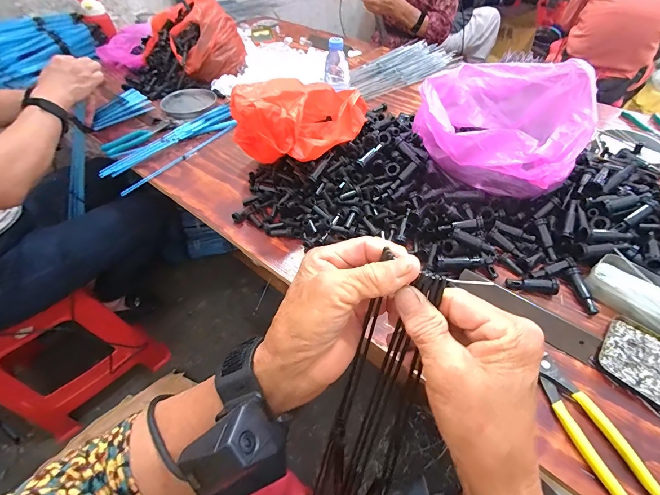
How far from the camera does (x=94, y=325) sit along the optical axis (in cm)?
86.7

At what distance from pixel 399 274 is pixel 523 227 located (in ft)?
1.32

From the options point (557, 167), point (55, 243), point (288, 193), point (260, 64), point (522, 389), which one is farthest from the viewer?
point (260, 64)

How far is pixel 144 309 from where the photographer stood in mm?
1089

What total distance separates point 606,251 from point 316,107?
1.811 feet

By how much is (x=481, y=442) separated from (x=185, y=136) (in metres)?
0.78

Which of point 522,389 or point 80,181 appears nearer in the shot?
point 522,389

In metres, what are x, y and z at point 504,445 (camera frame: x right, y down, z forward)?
(0.088, 0.098, 0.159)

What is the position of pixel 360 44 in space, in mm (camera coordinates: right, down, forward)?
(114, -724, 1116)

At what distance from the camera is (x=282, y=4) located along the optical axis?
1657 mm

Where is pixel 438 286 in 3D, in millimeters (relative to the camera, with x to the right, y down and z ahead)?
(71, 25, 206)

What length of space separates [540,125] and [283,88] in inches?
17.37

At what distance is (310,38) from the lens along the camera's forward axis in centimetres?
111.2

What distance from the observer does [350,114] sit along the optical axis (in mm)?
562

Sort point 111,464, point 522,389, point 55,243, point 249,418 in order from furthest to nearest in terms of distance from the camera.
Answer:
1. point 55,243
2. point 111,464
3. point 249,418
4. point 522,389

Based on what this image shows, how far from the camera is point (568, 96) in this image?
0.48m

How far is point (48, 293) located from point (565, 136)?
3.455 feet

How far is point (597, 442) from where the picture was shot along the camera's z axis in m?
0.34

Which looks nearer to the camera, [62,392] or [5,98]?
[5,98]

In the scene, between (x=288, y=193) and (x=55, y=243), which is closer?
(x=288, y=193)

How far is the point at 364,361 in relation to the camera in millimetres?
477

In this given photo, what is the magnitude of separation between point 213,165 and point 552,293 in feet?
2.15

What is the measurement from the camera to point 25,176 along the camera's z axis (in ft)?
1.84
